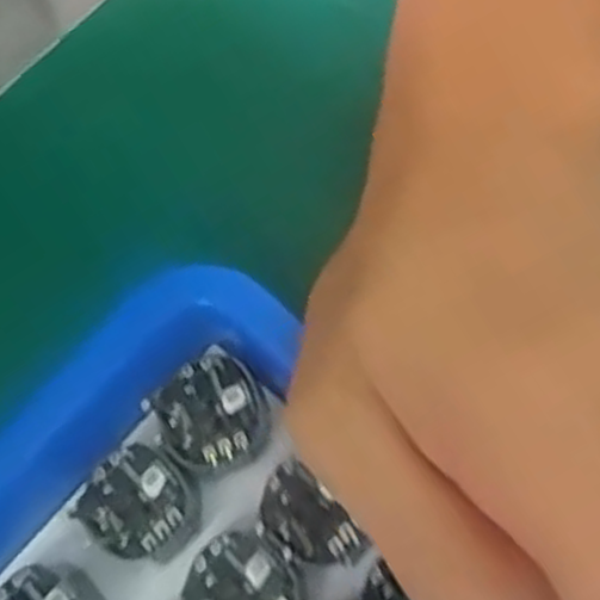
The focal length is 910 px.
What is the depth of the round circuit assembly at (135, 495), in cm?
21.3
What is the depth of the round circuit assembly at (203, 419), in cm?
21.6
